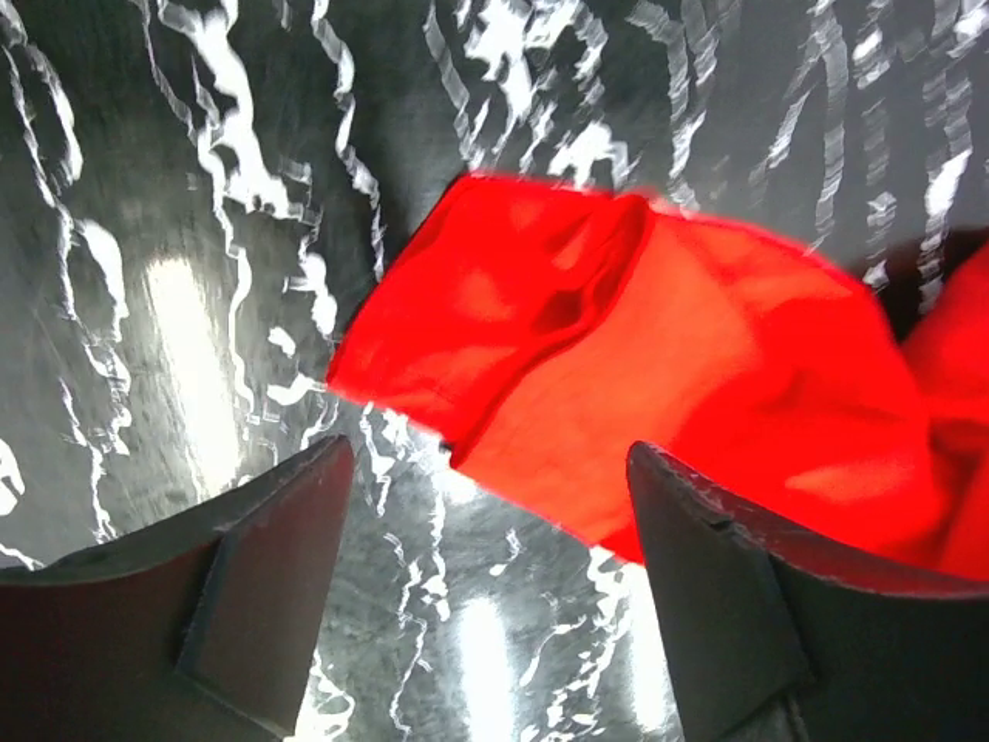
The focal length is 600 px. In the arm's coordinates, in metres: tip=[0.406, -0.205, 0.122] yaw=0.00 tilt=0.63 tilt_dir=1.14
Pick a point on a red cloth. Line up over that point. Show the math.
Red cloth: at (550, 325)
Spot straight below the gripper: (417, 349)
Error right in the picture ≈ 0.055 m
Error up in the picture ≈ 0.009 m
Picture right, in the arm's axes = (cos(yaw), sin(yaw)) = (cos(0.00), sin(0.00)) = (1.000, 0.000)
Picture up, in the arm's axes = (-sin(yaw), cos(yaw)) = (0.000, 1.000)
Move = error right · picture right + error up · picture up = 0.055 · (1.000, 0.000) + 0.009 · (0.000, 1.000) = (0.055, 0.009) m
New position = tip + move = (0.406, -0.205) + (0.055, 0.009) = (0.461, -0.196) m
Distance to move = √(0.055² + 0.009²) = 0.056 m
Lined up already (within 0.02 m)? 0.056 ≥ 0.02, so no
